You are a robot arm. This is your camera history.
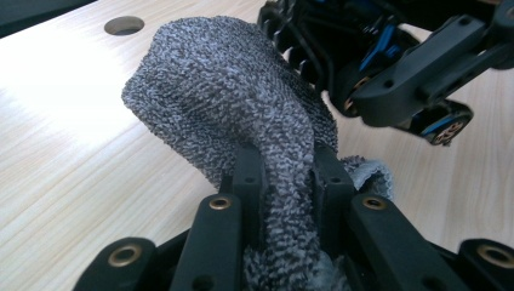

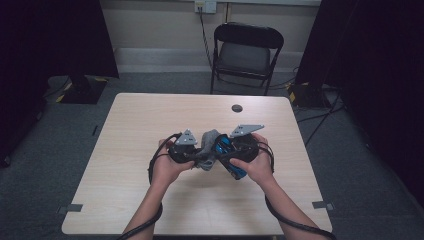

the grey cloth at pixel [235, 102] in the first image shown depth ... 3.8 inches.
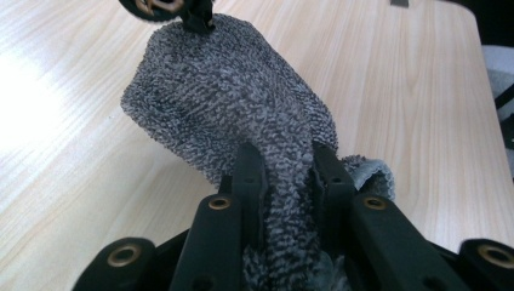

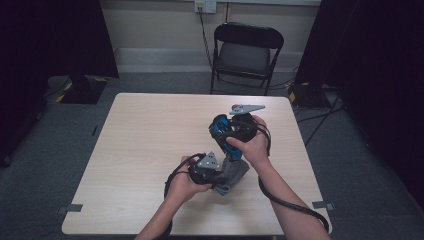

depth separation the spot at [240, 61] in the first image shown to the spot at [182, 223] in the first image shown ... 3.4 inches.
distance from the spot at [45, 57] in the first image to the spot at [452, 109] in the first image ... 15.1 inches.
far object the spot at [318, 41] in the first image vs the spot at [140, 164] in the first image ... The spot at [140, 164] in the first image.
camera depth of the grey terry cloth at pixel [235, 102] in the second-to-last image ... 3.7 inches.
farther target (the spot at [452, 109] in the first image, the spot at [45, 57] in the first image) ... The spot at [45, 57] in the first image.
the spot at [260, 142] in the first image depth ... 3.7 inches.
